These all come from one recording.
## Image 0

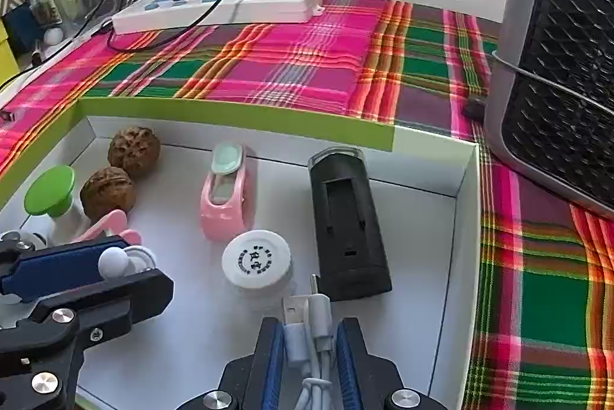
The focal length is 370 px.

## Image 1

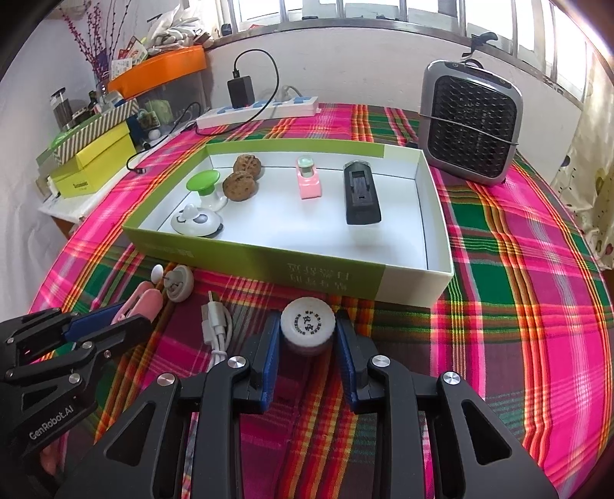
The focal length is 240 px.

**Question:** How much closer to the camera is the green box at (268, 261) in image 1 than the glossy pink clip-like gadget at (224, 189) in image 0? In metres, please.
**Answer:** 0.025 metres

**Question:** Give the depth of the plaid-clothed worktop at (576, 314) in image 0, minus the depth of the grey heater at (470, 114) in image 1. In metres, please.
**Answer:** -0.031 metres

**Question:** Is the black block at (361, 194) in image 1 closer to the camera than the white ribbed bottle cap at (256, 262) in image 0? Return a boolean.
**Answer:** false

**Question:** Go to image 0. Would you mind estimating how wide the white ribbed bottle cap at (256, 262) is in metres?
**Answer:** ~0.027 metres

